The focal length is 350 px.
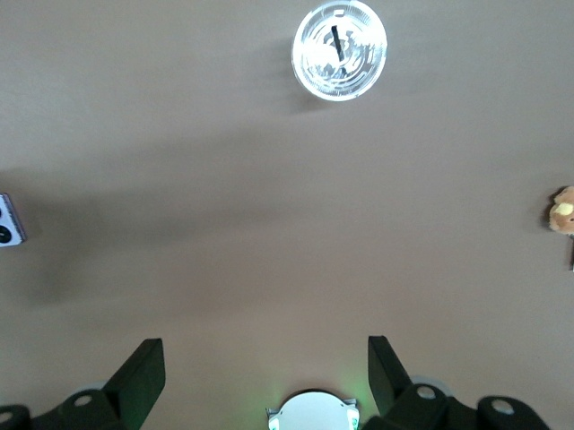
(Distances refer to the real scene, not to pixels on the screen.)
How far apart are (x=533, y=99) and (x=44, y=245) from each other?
2.650 ft

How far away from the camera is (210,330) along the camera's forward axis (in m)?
0.645

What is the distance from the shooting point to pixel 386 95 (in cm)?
50.6

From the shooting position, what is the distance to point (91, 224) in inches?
22.28

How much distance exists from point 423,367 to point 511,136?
18.17 inches

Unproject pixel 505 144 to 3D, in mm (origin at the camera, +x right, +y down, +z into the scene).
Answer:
(336, -112, 535)

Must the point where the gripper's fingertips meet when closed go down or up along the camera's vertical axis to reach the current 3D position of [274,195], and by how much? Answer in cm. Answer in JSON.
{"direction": "up", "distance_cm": 9.3}

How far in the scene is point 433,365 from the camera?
688 millimetres

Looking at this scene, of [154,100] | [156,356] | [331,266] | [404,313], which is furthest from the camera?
[404,313]

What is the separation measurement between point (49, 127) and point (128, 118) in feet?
0.392

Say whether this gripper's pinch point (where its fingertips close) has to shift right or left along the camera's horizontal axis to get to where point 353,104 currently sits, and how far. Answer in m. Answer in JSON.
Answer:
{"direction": "right", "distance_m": 0.106}

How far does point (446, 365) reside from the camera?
2.263 ft

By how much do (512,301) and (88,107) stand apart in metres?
0.788

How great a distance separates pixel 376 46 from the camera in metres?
0.358

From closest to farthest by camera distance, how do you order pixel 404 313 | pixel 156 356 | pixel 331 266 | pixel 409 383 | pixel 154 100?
pixel 409 383
pixel 156 356
pixel 154 100
pixel 331 266
pixel 404 313

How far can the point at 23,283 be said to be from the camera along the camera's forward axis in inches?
23.70

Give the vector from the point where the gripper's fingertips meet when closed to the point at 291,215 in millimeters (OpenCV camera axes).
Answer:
(15, -61, 405)

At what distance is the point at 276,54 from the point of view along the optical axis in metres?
0.484

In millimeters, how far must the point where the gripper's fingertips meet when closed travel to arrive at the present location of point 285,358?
554

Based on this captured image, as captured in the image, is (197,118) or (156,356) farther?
(197,118)

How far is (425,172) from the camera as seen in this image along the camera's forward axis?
548 millimetres

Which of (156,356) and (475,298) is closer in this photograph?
(156,356)

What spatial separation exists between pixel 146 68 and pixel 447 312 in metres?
0.650

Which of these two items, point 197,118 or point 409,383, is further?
point 197,118

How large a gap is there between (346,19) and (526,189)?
423 mm

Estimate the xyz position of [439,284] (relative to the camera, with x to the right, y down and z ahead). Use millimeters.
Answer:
(271, 123, 622)

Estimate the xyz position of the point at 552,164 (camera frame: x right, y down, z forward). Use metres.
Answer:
(0.420, -0.083, 0.548)
